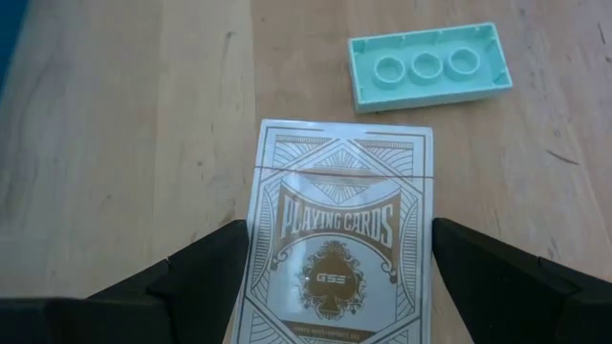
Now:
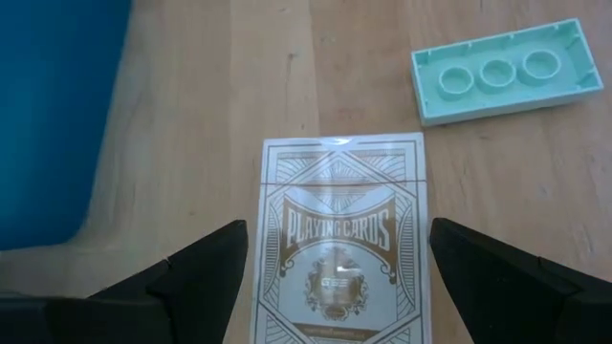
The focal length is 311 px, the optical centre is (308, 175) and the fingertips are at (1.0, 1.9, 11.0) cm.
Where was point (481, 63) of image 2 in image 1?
[413, 55]
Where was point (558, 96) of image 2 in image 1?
[477, 90]
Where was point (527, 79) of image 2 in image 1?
[452, 74]
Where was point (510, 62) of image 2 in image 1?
[438, 57]
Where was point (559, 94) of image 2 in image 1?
[478, 89]
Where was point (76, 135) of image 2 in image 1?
out of view
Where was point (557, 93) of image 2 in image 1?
[476, 88]
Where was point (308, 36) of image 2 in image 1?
[247, 15]
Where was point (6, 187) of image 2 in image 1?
out of view
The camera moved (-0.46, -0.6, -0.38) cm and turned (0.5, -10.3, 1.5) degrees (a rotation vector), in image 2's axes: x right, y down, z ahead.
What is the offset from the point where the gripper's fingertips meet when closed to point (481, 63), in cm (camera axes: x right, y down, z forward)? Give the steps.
In image 1: (413, 55)
Lens distortion: small
Without the rotation = (413, 55) rotated by (-0.5, 10.3, -1.5) degrees = (476, 45)
Shift in y = 45 - 63 = -18 px
Pixels from centre = 45 - 175 = -130 px
Depth = (focal length * move down - pixels from centre * move ahead) / shift = (311 * (-0.6) - (-130) * (-0.38)) / (-18) = (-186.6 - 49.4) / (-18) = -236 / (-18) = 13.1 cm
Right of the camera = (x - centre x) * depth / focal length = (481 - 308) * 13.1 / 311 = 7.3 cm
Down from the camera = (y - centre y) * depth / focal length = (63 - 175) * 13.1 / 311 = -4.7 cm
Offset = (right, down, depth) - fingertips = (7.3, -4.7, 13.1) - (1.0, 1.9, 11.0) = (6.3, -6.6, 2.1) cm
Between the fingers? no
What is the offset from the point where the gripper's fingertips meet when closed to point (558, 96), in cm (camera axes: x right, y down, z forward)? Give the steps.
In image 1: (477, 90)
Lens distortion: small
Without the rotation = (477, 90) rotated by (-0.5, 10.3, -1.5) degrees = (555, 77)
Shift in y = 77 - 96 = -19 px
Pixels from centre = 77 - 175 = -98 px
Depth = (focal length * move down - pixels from centre * move ahead) / shift = (311 * (-0.6) - (-98) * (-0.38)) / (-19) = (-186.6 - 37.24) / (-19) = -223.84 / (-19) = 11.8 cm
Right of the camera: about 9.6 cm
Down from the camera: about -3.1 cm
Offset = (right, down, depth) - fingertips = (9.6, -3.1, 11.8) - (1.0, 1.9, 11.0) = (8.6, -5.0, 0.8) cm
Between the fingers? no
